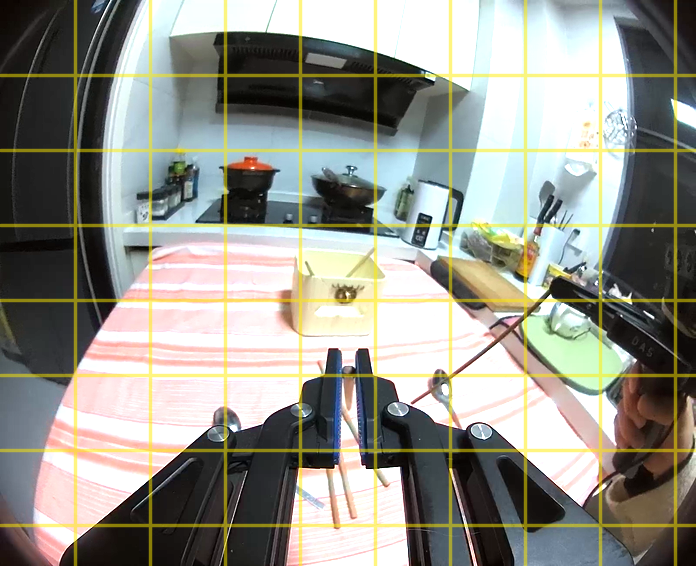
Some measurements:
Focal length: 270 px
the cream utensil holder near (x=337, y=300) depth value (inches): 18
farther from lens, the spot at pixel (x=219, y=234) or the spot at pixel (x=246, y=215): spot at pixel (x=246, y=215)
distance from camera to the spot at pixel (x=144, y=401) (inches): 11
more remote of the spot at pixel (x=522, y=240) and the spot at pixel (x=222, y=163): spot at pixel (x=222, y=163)
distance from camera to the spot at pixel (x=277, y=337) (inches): 19
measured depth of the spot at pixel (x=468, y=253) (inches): 41
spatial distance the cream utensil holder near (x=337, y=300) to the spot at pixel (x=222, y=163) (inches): 43
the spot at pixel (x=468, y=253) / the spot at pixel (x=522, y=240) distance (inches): 9
